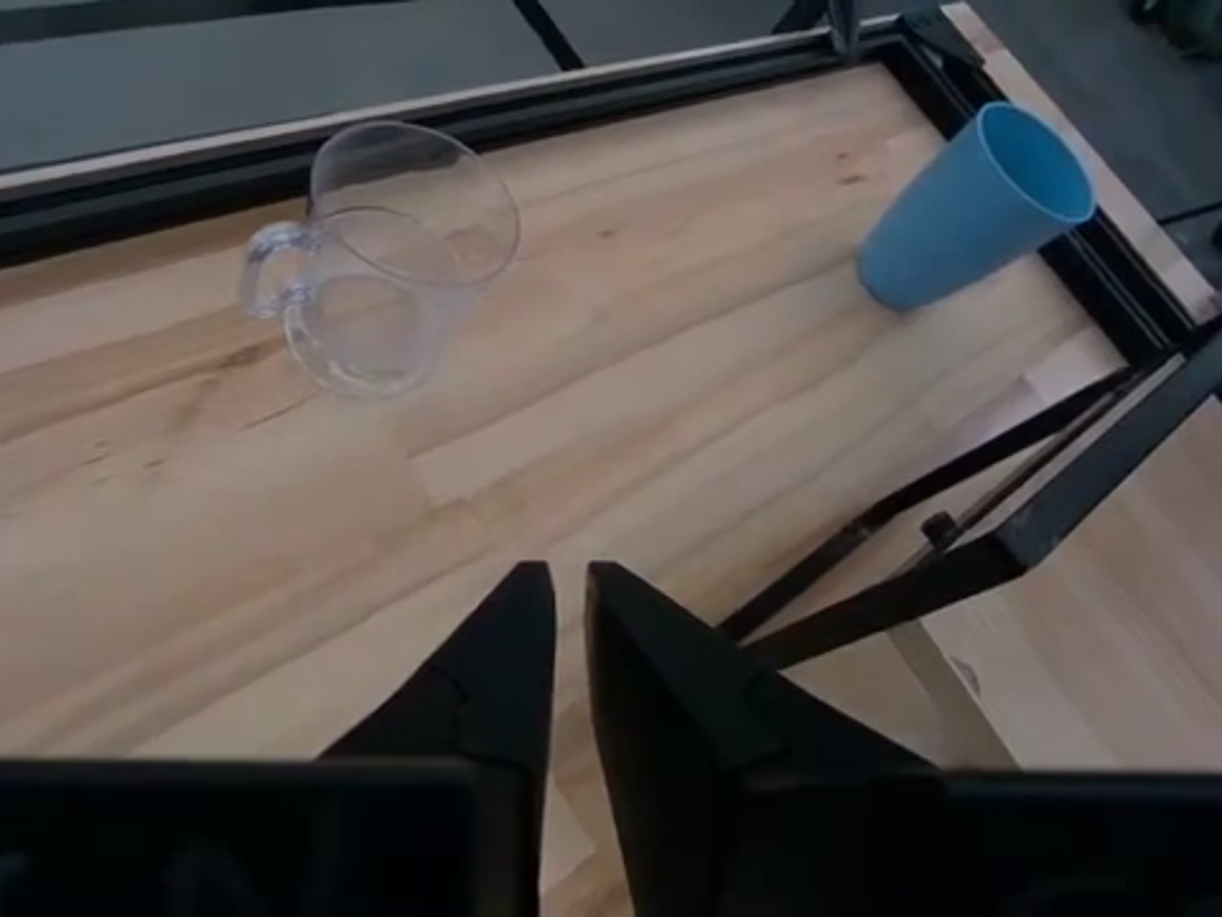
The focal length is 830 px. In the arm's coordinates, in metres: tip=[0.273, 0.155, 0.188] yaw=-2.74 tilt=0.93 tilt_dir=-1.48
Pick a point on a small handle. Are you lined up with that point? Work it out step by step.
Small handle: pixel (281, 238)
Where the gripper would land, going straight down: (310, 806)
Error right in the image ≈ -0.042 m
Error up in the image ≈ 0.156 m
Image right, in the arm's axes = (cos(yaw), sin(yaw)) = (cos(-2.74), sin(-2.74)) = (-0.920, -0.391)
Image up, in the arm's axes = (-sin(yaw), cos(yaw)) = (0.391, -0.920)
Move = error right × image right + error up × image up = -0.042 × (-0.920, -0.391) + 0.156 × (0.391, -0.920) = (0.100, -0.127) m
Target = tip + move = (0.273, 0.155) + (0.100, -0.127) = (0.373, 0.028) m
Length of the move = √(0.100² + (-0.127)²) = 0.162 m
Lined up (within 0.02 m)? 0.162 ≥ 0.02, so no
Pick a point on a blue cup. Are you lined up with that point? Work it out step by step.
Blue cup: pixel (999, 194)
Where the gripper would land, going straight down: (310, 806)
Error right in the image ≈ 0.294 m
Error up in the image ≈ 0.286 m
Image right, in the arm's axes = (cos(yaw), sin(yaw)) = (cos(-2.74), sin(-2.74)) = (-0.920, -0.391)
Image up, in the arm's axes = (-sin(yaw), cos(yaw)) = (0.391, -0.920)
Move = error right × image right + error up × image up = 0.294 × (-0.920, -0.391) + 0.286 × (0.391, -0.920) = (-0.159, -0.378) m
Target = tip + move = (0.273, 0.155) + (-0.159, -0.378) = (0.114, -0.223) m
Length of the move = √((-0.159)² + (-0.378)²) = 0.410 m
Lined up (within 0.02 m)? 0.410 ≥ 0.02, so no
